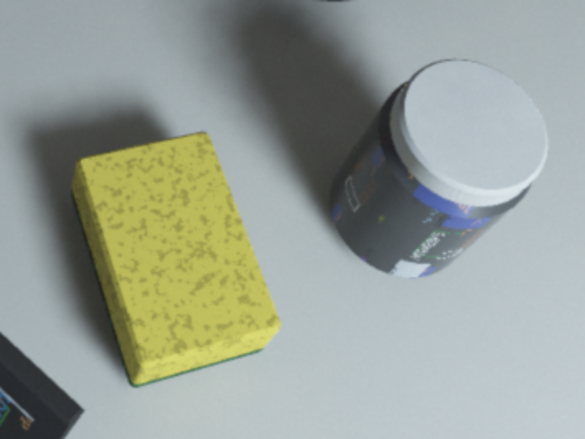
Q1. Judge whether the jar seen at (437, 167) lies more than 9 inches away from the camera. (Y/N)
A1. Y

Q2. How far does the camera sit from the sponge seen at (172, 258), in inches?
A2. about 18.5 inches

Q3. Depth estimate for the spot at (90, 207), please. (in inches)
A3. about 18.5 inches

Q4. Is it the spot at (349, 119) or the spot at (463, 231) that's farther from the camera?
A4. the spot at (349, 119)

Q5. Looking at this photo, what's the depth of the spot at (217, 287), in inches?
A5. about 18.5 inches

